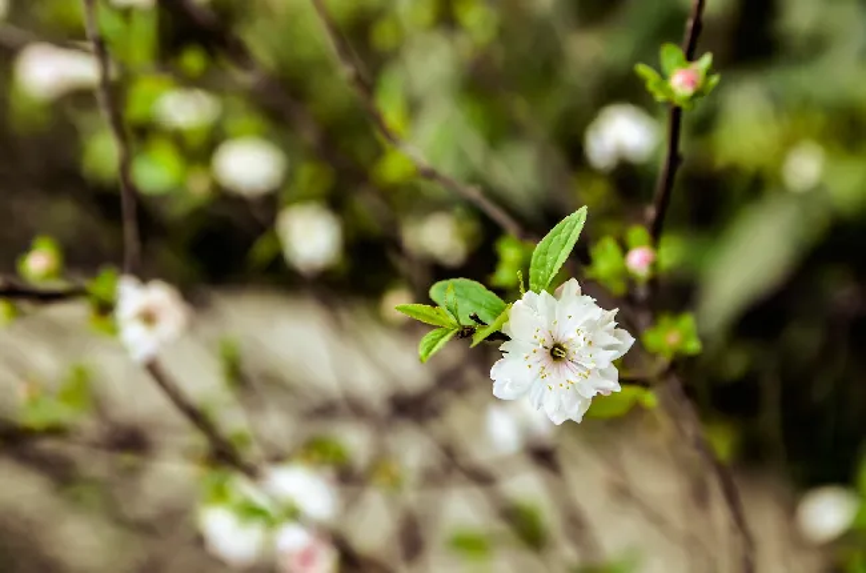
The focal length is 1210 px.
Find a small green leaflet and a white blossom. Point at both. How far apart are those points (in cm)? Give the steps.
Small green leaflet: at (554, 249), depth ≈ 24.4 cm
White blossom: at (560, 352), depth ≈ 25.5 cm
Difference across the image ≈ 2.1 cm
Depth difference = 25.5 - 24.4 = 1.1 cm
Total distance = √(difference across the image² + depth difference²) = √(2.1² + 1.1²) = 2.4 cm
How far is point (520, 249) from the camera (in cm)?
30.8
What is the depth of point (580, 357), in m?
0.249
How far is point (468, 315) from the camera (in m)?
0.246
